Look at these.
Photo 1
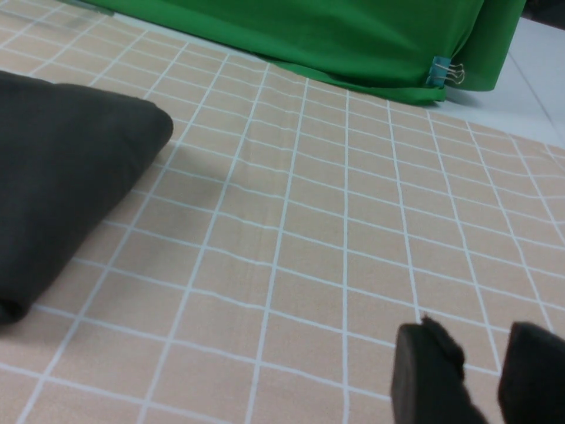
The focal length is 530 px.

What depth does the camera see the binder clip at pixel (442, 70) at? Around 63.3 centimeters.
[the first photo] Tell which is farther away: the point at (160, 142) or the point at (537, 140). The point at (537, 140).
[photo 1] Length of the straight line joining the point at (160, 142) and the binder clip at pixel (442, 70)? Around 38.7 centimeters.
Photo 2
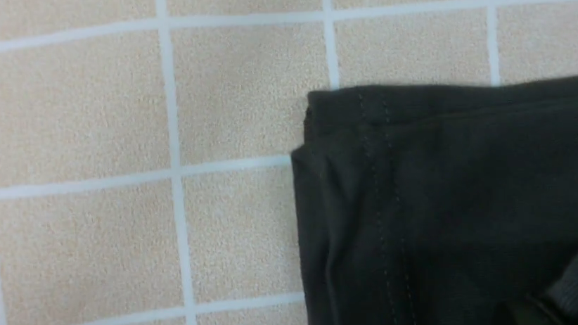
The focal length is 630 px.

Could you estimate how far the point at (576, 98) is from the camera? Around 17.4 centimeters.
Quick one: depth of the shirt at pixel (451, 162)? Around 16.8 centimeters.
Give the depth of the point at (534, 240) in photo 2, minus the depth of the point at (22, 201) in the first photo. -12.1 centimeters.
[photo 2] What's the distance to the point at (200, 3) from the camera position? Around 16.8 centimeters.
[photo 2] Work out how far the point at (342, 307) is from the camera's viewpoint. Around 16.4 centimeters.
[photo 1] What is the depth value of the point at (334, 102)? Around 59.8 centimeters.
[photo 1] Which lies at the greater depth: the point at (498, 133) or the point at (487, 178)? The point at (498, 133).
